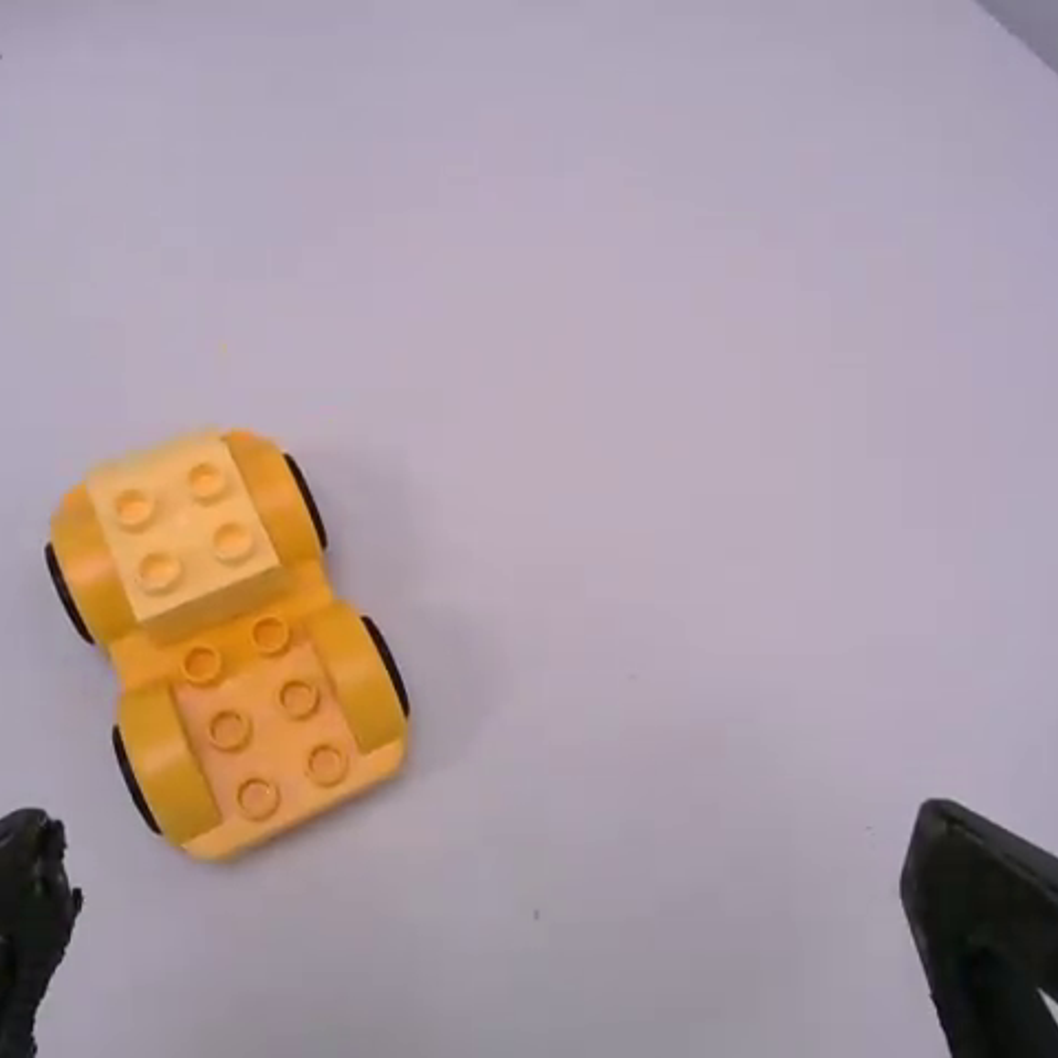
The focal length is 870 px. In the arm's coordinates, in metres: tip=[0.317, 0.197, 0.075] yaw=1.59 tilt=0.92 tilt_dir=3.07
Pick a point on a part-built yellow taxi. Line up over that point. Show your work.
Part-built yellow taxi: at (232, 666)
Going straight down, the gripper lands at: (430, 912)
Gap right in the picture ≈ -0.046 m
Gap up in the picture ≈ 0.049 m
Picture right, in the arm's axes = (cos(yaw), sin(yaw)) = (cos(1.59), sin(1.59)) = (-0.019, 1.000)
Picture up, in the arm's axes = (-sin(yaw), cos(yaw)) = (-1.000, -0.019)
Move = gap right × picture right + gap up × picture up = -0.046 × (-0.019, 1.000) + 0.049 × (-1.000, -0.019) = (-0.048, -0.047) m
Goal = tip + move = (0.317, 0.197) + (-0.048, -0.047) = (0.269, 0.150) m
Length of the move = √((-0.048)² + (-0.047)²) = 0.067 m
Already lined up (within 0.02 m)? 0.067 ≥ 0.02, so no
